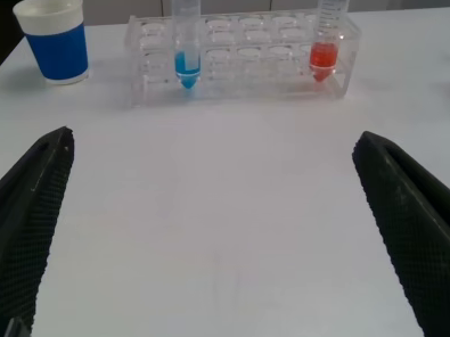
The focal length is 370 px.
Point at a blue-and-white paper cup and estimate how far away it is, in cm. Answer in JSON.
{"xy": [50, 15], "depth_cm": 39.5}
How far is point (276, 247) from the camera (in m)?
0.264
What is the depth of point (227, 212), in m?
0.291
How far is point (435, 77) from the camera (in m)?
0.426
